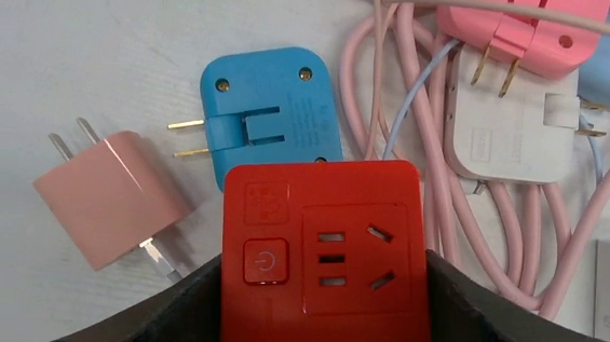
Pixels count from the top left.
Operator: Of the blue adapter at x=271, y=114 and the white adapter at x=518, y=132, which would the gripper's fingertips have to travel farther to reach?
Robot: the white adapter
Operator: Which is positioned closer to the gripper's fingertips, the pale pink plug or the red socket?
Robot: the red socket
